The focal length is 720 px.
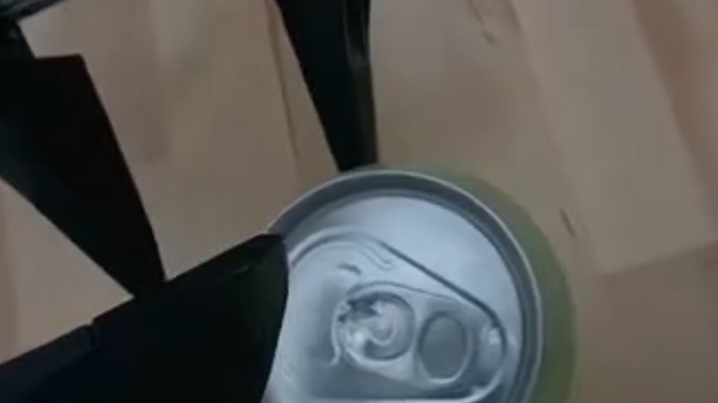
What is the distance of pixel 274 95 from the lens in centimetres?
27.6

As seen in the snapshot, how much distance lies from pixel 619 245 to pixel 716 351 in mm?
45

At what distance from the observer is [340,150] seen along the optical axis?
0.182m

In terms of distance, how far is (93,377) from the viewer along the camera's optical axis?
6.8cm

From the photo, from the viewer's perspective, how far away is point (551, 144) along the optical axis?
245mm

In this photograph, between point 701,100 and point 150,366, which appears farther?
point 701,100

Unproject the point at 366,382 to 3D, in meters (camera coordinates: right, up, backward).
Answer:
(0.002, -0.029, -0.119)

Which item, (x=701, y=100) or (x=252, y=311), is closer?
(x=252, y=311)

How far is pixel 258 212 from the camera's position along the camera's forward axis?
10.48 inches

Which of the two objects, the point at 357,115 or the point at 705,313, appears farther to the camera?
the point at 705,313

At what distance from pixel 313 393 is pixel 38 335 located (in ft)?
0.617

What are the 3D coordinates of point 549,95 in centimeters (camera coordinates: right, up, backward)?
(6.9, 3.8, -24.9)

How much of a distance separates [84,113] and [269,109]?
0.077 m

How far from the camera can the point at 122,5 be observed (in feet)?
0.991

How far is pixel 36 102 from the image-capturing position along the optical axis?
0.197 meters

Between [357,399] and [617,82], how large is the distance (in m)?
0.172

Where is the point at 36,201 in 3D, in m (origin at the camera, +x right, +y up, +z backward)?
(-0.080, 0.001, -0.194)

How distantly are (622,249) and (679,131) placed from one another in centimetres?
4.7

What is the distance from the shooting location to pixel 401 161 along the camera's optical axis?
0.844 ft

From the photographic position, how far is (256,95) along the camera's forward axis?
277 millimetres

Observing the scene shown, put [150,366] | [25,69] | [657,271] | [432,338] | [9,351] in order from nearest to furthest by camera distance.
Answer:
[150,366], [432,338], [25,69], [657,271], [9,351]

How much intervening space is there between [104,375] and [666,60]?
0.227m

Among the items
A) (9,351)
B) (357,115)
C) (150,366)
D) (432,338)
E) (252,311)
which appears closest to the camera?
(150,366)
